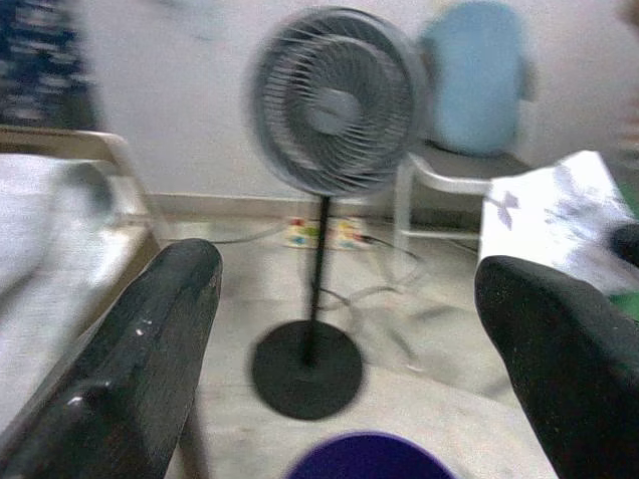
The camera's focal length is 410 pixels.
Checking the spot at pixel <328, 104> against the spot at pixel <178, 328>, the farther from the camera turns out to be the spot at pixel <328, 104>.
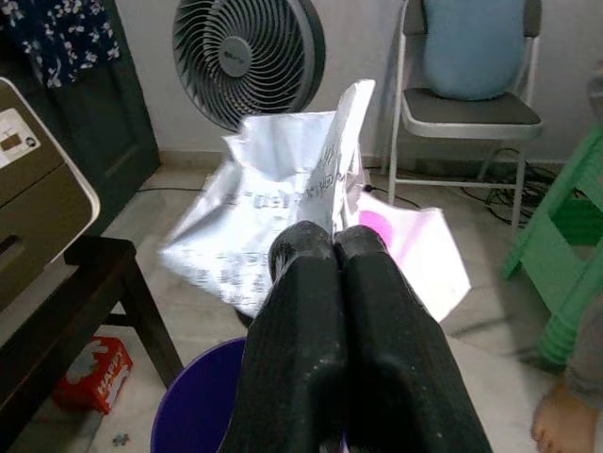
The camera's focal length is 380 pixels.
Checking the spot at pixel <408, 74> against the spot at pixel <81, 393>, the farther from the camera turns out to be the spot at pixel <408, 74>.
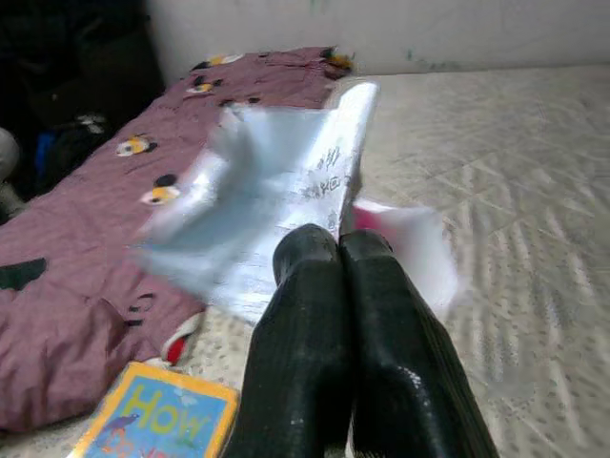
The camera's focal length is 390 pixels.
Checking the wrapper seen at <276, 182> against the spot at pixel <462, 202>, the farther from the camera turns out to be the spot at pixel <462, 202>.
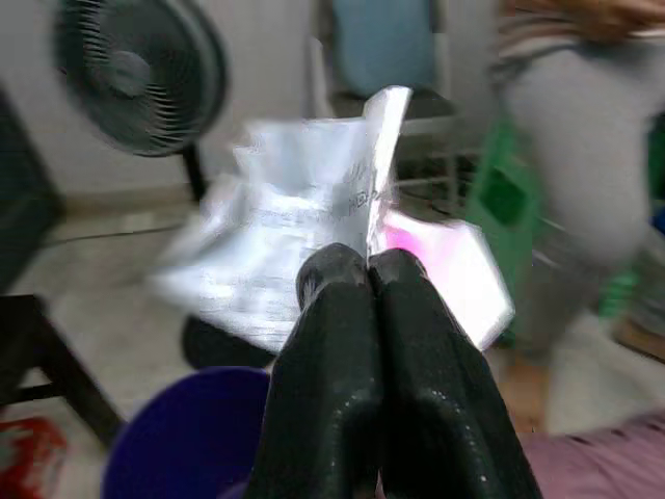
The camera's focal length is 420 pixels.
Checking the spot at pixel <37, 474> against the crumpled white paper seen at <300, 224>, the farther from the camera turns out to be the spot at pixel <37, 474>.
